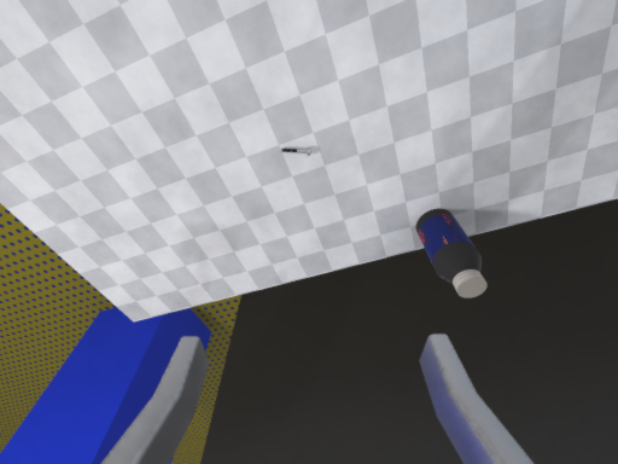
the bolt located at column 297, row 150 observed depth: 13.5 inches
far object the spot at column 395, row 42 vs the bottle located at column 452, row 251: the bottle located at column 452, row 251
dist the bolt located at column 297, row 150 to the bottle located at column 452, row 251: 8.1 inches
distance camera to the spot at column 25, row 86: 12.2 inches
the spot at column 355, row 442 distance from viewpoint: 21.6 inches
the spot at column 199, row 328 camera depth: 71.6 inches
